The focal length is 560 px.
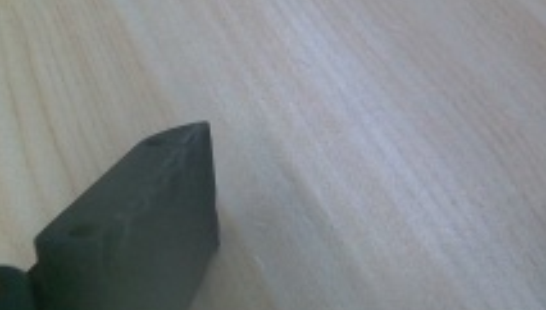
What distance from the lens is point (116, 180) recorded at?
0.250 ft

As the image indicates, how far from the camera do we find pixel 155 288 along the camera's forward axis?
74 mm

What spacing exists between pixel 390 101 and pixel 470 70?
0.75 inches

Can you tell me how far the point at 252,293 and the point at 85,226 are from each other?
43mm

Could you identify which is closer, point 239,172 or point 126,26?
point 239,172

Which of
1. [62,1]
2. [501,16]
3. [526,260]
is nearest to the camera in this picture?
[526,260]

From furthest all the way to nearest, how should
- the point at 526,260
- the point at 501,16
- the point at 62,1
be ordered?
the point at 62,1 → the point at 501,16 → the point at 526,260

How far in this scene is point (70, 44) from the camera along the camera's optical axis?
13.4cm

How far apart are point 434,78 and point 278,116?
1.35 inches

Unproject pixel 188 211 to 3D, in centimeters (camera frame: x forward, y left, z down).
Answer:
(8.5, 1.2, 0.8)

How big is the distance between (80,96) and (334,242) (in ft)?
0.209

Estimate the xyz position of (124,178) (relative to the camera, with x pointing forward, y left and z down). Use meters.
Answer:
(0.077, 0.019, 0.003)

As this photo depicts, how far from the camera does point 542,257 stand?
9.5cm

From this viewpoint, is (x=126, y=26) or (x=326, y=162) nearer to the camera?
(x=326, y=162)

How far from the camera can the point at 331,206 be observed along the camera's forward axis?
107 millimetres

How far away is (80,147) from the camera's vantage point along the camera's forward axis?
12.1cm

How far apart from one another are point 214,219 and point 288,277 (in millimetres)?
18

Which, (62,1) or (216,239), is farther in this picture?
(62,1)

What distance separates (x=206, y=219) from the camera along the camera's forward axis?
0.098 meters

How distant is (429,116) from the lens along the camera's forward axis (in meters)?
0.111

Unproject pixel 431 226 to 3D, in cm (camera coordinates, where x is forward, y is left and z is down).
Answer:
(10.1, -3.0, 1.3)

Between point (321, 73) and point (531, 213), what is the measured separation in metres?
0.052

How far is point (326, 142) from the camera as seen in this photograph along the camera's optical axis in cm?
11.3
